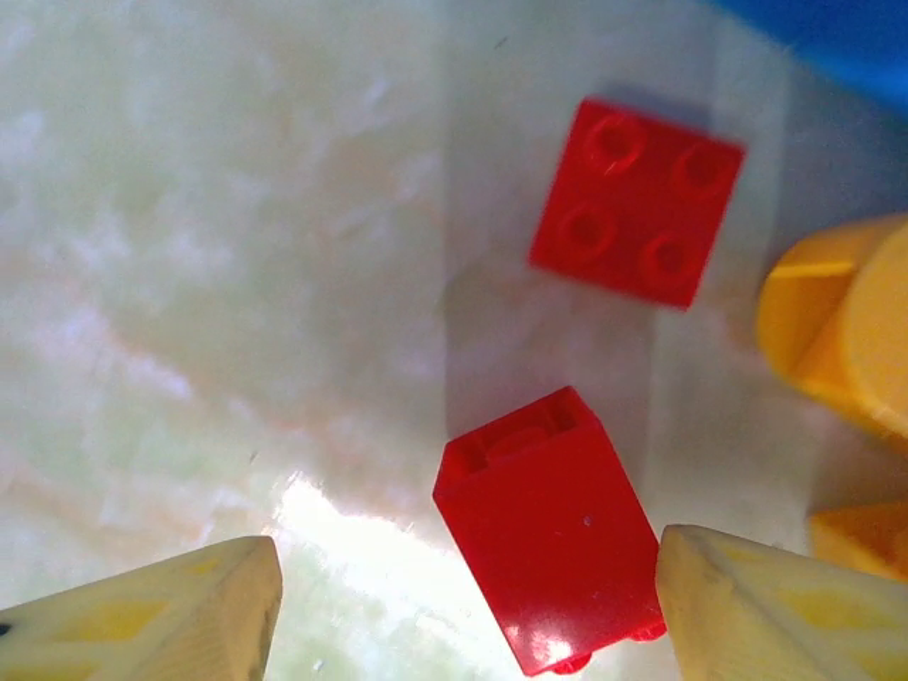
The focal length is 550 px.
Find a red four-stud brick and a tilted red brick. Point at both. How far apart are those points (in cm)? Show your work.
Red four-stud brick: at (639, 202), depth: about 9.8 cm
Tilted red brick: at (546, 524), depth: about 9.6 cm
Difference in the image plane: about 5.9 cm
Depth difference = 9.8 - 9.6 = 0.2 cm
Distance = sqrt(difference in the image plane^2 + depth difference^2) = sqrt(5.9^2 + 0.2^2) = 5.9 cm
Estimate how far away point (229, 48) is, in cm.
12.1
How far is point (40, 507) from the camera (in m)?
0.14
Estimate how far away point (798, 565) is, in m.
0.07
